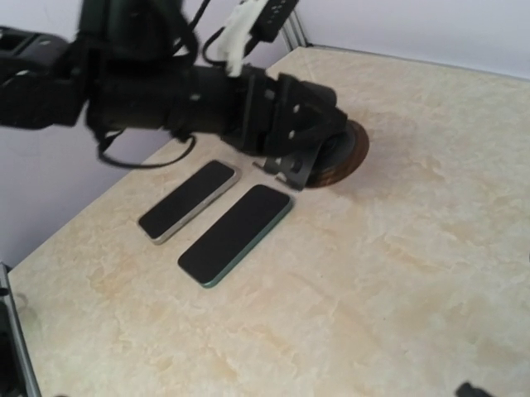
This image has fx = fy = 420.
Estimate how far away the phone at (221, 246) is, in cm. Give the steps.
Physical span ≈ 14.4 cm
Opposite edges: (192, 277), (277, 191)
Span in pixels = √((277 - 192)² + (277 - 191)²) = 121 px
Distance = focal length · physical span / span in pixels = 420 · 14.4 / 121 = 50.0 cm
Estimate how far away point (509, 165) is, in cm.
41.4
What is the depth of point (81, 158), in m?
0.709
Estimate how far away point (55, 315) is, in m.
0.517
